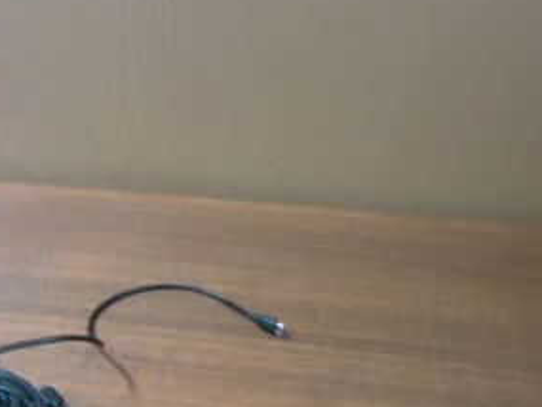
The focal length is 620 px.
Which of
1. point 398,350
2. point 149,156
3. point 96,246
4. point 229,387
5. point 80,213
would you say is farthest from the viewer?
point 149,156

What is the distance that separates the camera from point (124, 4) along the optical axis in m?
0.608

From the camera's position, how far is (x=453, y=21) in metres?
0.552

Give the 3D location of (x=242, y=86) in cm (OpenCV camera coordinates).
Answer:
(-2.6, -11.4, 61.7)

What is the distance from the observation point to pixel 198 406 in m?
0.369

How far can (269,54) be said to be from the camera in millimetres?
599

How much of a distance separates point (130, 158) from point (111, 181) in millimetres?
37

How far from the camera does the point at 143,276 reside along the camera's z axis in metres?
0.506

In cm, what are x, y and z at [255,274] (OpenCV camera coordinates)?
(-1.1, 5.8, 50.7)

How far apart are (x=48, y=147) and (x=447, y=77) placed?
16.58 inches

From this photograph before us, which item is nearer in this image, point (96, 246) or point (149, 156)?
point (96, 246)

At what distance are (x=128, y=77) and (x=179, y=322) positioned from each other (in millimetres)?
292

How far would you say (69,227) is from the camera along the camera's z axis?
0.593 m

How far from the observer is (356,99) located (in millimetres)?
599

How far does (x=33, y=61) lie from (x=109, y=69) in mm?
79

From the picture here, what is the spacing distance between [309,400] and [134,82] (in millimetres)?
393

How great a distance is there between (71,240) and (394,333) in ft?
0.996

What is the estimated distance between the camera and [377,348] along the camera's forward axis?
41.4cm

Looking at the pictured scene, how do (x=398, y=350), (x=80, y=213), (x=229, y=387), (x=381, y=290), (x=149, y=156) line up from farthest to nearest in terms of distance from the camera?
(x=149, y=156) > (x=80, y=213) > (x=381, y=290) > (x=398, y=350) > (x=229, y=387)

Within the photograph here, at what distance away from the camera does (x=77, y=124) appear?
26.31 inches

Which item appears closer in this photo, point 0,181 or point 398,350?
point 398,350

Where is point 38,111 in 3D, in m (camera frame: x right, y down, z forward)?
(-0.237, -0.095, 0.671)
